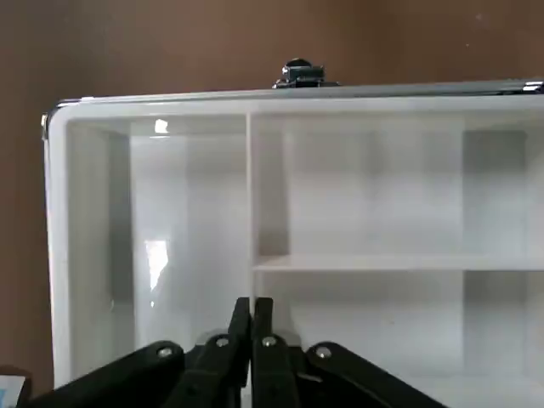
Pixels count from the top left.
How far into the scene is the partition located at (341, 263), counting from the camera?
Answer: Around 17.9 centimetres.
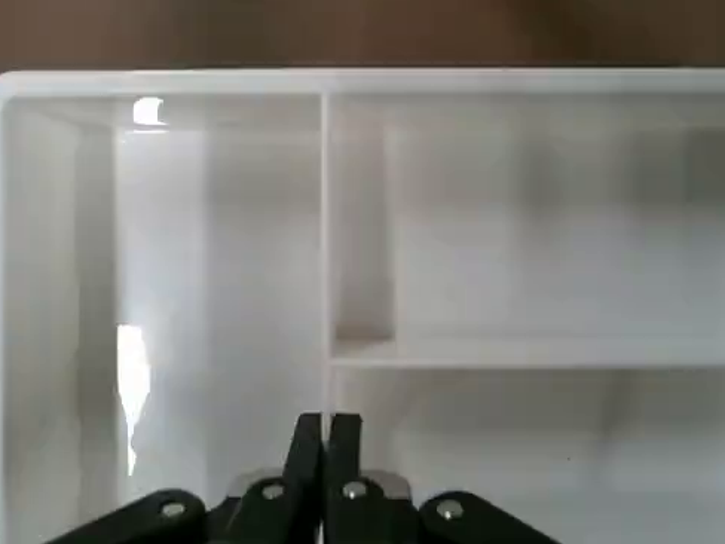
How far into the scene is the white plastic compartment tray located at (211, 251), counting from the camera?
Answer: Around 17.2 centimetres.
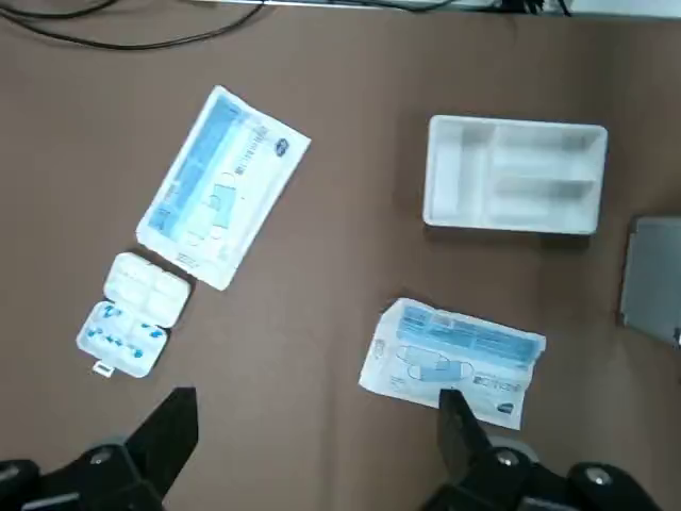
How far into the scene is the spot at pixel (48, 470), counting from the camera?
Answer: Around 61.0 centimetres.
